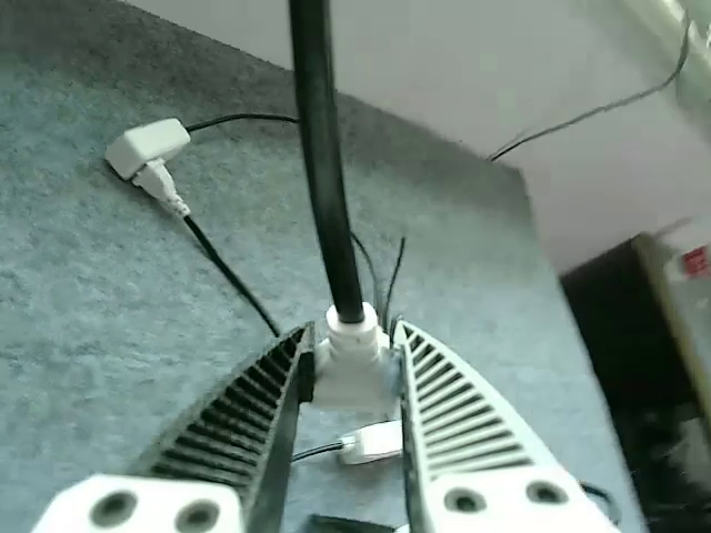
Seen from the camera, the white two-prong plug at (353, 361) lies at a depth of 4.8 in.
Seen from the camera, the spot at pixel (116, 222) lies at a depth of 12.3 in.
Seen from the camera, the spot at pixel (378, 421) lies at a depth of 14.5 in.
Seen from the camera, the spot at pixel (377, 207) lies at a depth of 19.6 in.
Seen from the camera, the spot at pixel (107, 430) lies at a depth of 10.0 in.
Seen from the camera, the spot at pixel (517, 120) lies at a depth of 25.3 in.
